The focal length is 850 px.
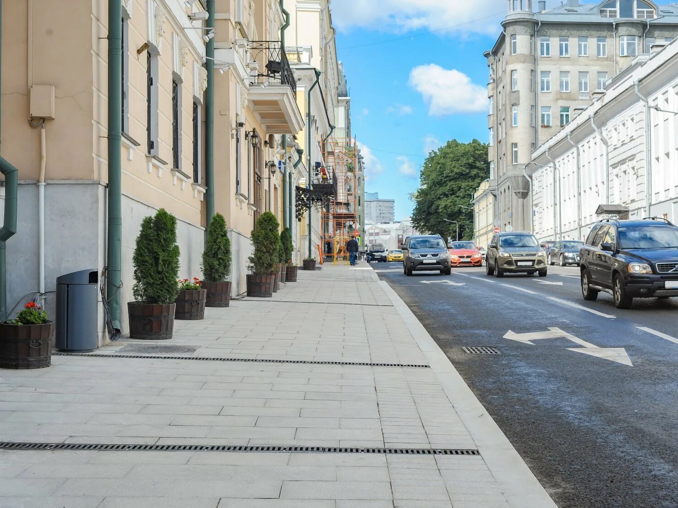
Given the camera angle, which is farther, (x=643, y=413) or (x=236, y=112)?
(x=236, y=112)

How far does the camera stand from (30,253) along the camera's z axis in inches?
377

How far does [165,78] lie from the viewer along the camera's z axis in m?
14.2

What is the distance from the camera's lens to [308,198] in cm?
4078

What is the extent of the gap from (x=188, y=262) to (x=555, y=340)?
7.22 metres

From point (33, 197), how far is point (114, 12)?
8.14 feet

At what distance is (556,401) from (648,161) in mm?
44464

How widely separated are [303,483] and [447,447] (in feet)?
4.07

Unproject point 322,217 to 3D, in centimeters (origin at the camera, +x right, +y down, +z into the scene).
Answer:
(-120, -261, 6093)

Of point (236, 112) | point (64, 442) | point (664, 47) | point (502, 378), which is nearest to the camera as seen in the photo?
point (64, 442)

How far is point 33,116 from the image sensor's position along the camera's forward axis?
968 centimetres

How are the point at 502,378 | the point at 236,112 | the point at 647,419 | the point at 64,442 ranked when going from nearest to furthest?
the point at 64,442 → the point at 647,419 → the point at 502,378 → the point at 236,112

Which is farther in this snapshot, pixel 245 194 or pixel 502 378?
pixel 245 194

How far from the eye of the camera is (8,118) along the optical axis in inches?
382

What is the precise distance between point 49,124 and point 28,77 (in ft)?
1.94

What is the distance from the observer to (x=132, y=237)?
11213 millimetres

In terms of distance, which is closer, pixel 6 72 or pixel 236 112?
pixel 6 72

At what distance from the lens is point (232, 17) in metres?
18.9

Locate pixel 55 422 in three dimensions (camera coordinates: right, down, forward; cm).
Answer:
(-191, 114, 577)

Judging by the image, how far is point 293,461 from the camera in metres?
4.91

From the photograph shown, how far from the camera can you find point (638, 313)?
49.0 ft

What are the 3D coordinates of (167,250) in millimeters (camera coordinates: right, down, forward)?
(-2118, -45, 10571)

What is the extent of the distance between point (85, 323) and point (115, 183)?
1.82m
